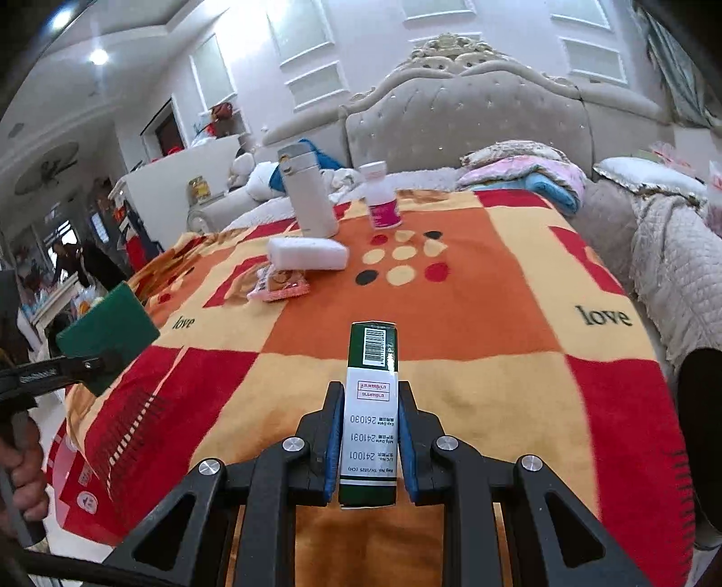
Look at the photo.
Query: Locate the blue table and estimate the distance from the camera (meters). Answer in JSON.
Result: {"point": null, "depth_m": null}
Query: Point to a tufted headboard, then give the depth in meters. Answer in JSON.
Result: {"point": [469, 118], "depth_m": 1.096}
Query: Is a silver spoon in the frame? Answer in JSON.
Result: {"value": false}
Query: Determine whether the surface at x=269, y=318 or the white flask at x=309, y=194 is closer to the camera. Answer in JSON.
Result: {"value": "surface at x=269, y=318"}
